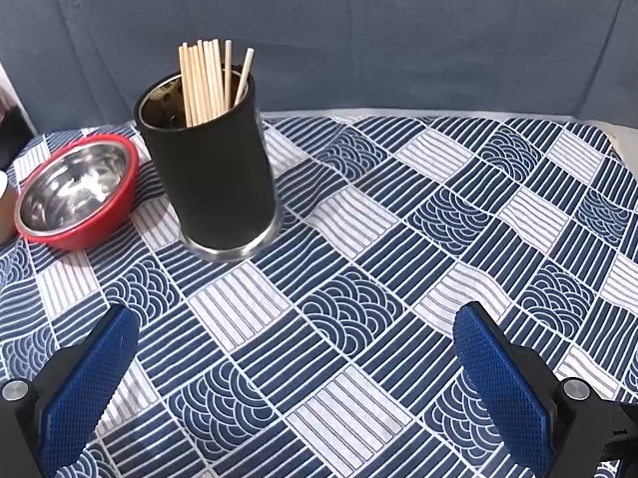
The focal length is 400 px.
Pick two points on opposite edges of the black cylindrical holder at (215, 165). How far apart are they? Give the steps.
True size: about 9.8 cm
Edge pixels: (159, 177), (266, 154)
Size in pixels = sqrt((266 - 159)^2 + (177 - 154)^2) = 109 px
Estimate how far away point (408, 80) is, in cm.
48.6
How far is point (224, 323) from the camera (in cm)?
35.0
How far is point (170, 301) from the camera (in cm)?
37.0
